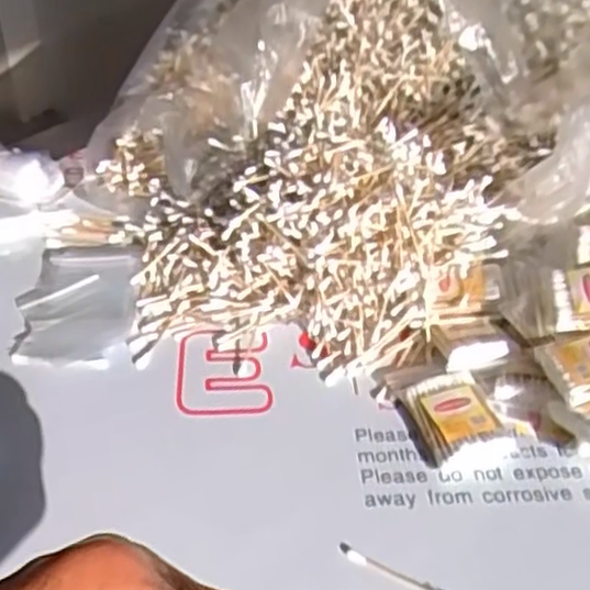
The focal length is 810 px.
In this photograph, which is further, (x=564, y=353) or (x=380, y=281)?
(x=380, y=281)

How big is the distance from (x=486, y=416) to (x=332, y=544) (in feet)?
0.482

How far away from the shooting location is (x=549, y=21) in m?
0.823

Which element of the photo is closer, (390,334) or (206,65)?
(390,334)

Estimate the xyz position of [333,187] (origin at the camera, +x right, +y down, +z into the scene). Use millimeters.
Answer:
(29, -80, 623)

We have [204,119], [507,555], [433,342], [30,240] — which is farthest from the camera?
[204,119]

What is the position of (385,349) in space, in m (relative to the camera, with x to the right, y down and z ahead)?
(0.070, 0.043, 0.625)

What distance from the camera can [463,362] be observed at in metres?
0.593

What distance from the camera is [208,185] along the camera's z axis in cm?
71.3

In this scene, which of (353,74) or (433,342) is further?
(353,74)

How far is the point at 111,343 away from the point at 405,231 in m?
0.241

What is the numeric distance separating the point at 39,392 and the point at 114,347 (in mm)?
65

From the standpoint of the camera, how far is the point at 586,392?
54.1cm

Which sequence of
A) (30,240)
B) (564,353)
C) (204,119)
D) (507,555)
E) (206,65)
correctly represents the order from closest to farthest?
(507,555), (564,353), (30,240), (204,119), (206,65)

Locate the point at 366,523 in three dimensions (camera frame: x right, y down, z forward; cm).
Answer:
(4.6, 14.7, 51.1)

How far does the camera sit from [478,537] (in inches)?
19.84

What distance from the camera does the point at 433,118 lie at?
2.756 feet

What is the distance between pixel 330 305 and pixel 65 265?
23.4cm

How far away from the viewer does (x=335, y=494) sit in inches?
20.68

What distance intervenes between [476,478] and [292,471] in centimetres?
12.5

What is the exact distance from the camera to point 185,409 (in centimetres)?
58.8

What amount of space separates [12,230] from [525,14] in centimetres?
54.4

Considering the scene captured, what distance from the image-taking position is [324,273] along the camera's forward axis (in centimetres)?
62.9
